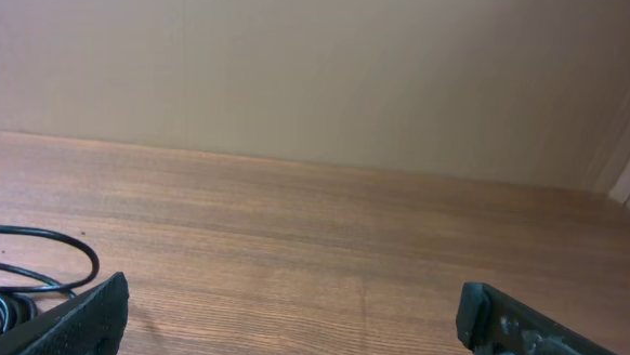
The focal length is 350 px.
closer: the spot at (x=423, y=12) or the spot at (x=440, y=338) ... The spot at (x=440, y=338)
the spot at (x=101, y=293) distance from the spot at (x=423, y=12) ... 573 mm
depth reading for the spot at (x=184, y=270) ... 359 mm
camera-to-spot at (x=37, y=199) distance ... 438 mm
